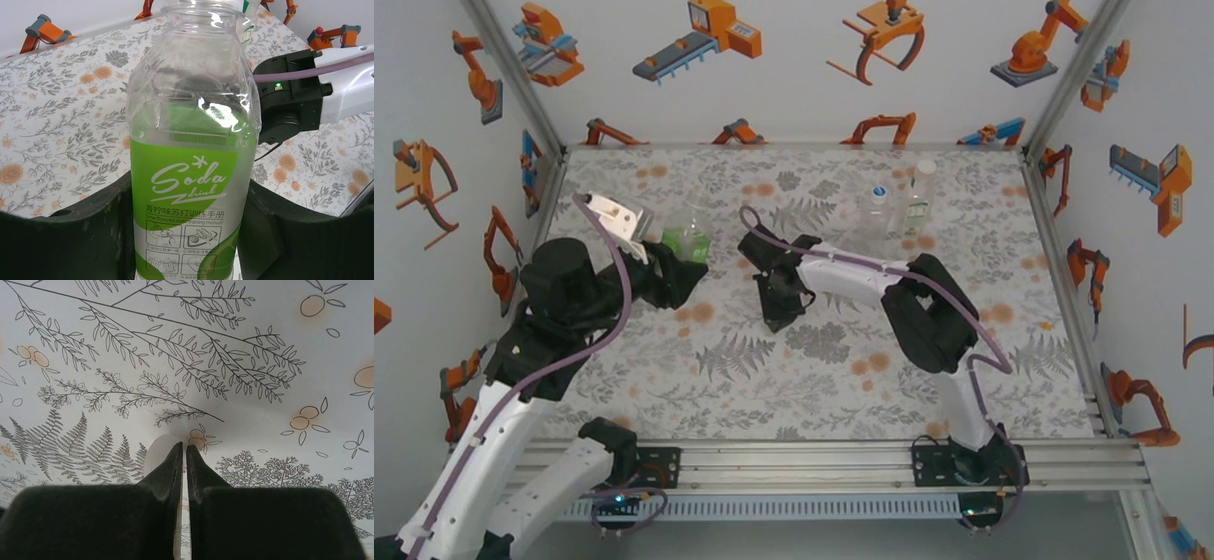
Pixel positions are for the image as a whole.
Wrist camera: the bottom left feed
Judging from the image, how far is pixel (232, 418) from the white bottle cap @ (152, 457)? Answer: approximately 0.068 m
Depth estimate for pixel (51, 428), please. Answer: approximately 0.171 m
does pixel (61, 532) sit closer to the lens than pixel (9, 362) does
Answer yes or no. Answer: yes
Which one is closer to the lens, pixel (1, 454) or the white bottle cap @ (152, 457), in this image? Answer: the white bottle cap @ (152, 457)
